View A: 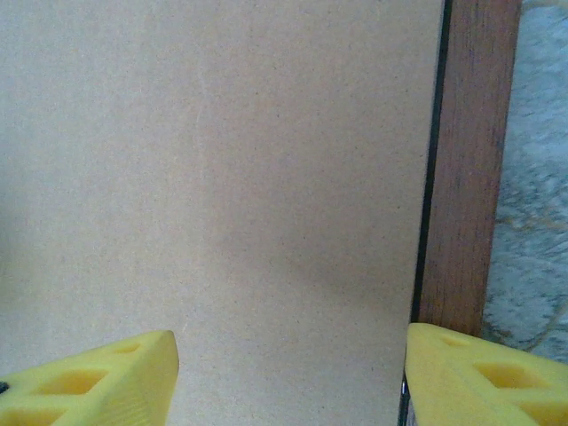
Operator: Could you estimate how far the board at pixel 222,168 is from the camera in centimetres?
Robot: About 14.9 cm
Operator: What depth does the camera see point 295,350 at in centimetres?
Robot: About 12.8 cm
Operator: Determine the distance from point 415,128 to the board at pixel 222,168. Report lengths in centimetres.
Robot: About 8.0 cm
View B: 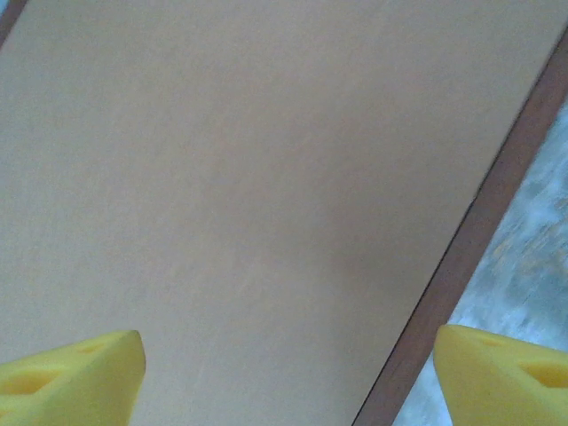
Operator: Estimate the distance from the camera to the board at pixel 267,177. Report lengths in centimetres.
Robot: About 20.2 cm
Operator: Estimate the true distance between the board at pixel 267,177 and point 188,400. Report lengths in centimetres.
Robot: About 13.3 cm
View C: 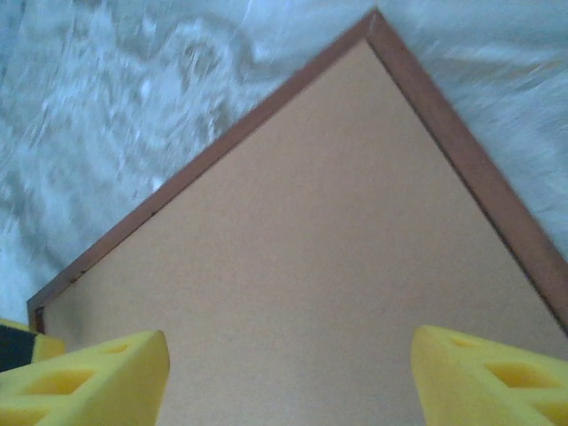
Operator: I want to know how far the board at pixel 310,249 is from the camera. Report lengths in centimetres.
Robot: About 22.2 cm
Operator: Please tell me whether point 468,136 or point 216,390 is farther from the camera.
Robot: Point 216,390
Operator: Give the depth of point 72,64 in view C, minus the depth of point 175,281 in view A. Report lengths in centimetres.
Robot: 26.1 cm
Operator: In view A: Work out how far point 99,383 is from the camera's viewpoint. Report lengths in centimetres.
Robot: About 6.5 cm
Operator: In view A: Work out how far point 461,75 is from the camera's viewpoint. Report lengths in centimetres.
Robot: About 9.5 cm
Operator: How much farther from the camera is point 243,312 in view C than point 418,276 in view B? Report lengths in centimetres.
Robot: 6.5 cm
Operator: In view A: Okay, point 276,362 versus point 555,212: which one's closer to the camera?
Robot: Point 555,212
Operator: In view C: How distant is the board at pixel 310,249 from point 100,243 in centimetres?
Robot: About 22.9 cm
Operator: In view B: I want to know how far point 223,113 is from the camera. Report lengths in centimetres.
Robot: About 21.3 cm
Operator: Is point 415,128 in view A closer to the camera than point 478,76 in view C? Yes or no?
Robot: Yes
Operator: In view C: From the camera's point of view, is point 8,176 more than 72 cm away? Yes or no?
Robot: No
